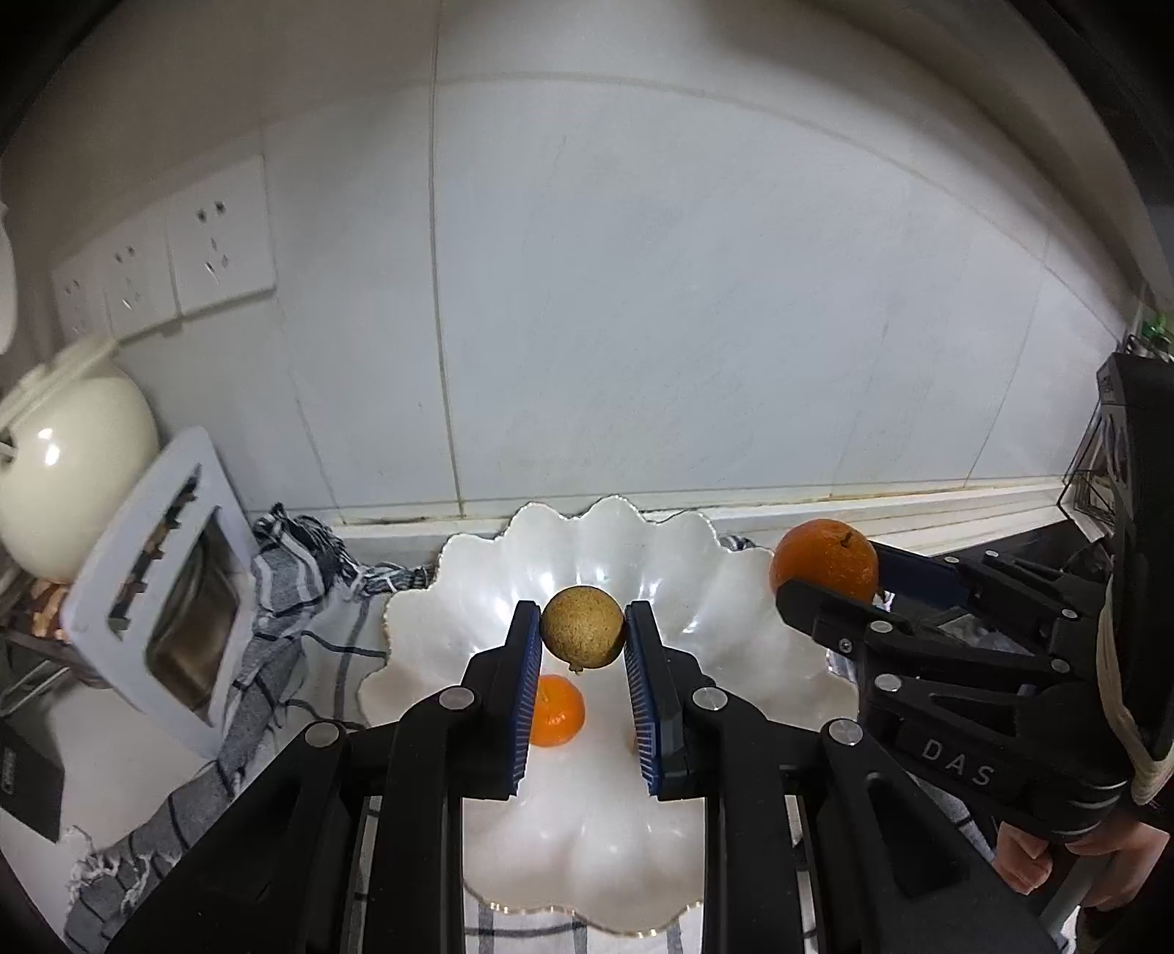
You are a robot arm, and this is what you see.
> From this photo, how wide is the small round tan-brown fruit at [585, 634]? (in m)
0.023 metres
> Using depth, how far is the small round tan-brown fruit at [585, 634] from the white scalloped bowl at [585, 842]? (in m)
0.179 metres
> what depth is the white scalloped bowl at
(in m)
0.196 metres
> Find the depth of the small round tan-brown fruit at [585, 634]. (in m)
0.108 metres
